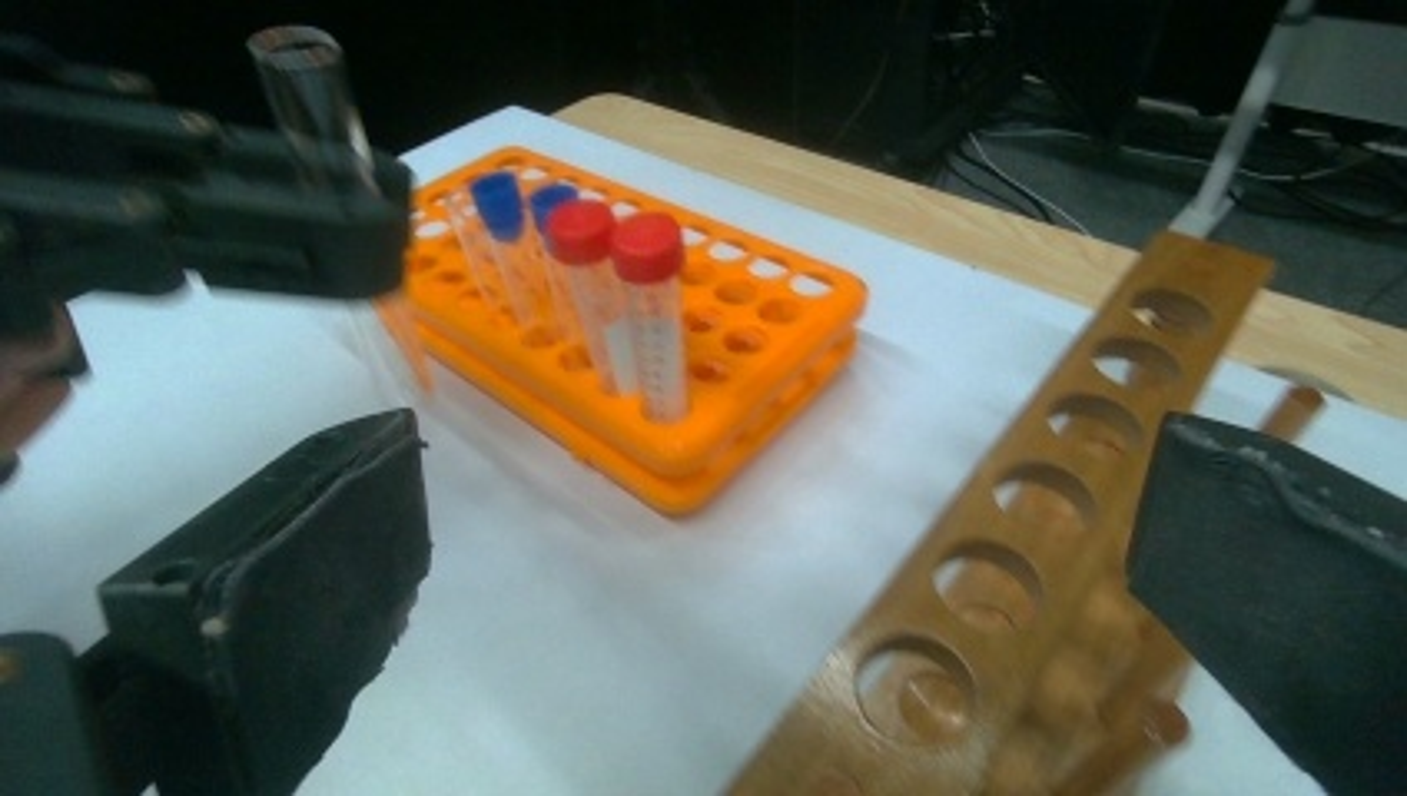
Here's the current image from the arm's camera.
What's the minimum gripper opening that fits around the red cap at [648, 240], in centimeters?
Answer:
Around 1.9 cm.
If you measured straight from the orange tube rack at [774, 306] to the red cap at [648, 240] with a ruler, what would you get, in centimeters?
Answer:
Around 10.5 cm.
Which one is more distant from the lens: the red cap at [648, 240] or the orange tube rack at [774, 306]?
Answer:
The orange tube rack.
